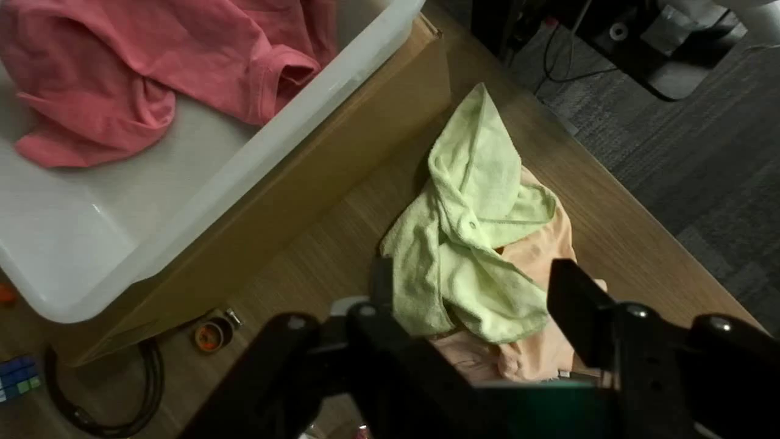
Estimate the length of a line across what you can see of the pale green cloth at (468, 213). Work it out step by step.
Actual size ≈ 31.2 cm
Endpoints: (461, 320), (477, 84)
Apparent size = sqrt((477 - 461)^2 + (320 - 84)^2) = 237 px
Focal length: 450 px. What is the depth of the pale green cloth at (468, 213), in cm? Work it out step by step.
Depth = focal length * actual size / apparent size = 450 * 31.2 / 237 = 59.2 cm
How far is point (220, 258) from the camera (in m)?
0.451
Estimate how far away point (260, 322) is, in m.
0.664
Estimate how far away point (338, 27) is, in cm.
36.5
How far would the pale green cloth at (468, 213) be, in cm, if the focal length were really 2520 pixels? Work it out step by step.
Depth = focal length * actual size / apparent size = 2520 * 31.2 / 237 = 331.7 cm
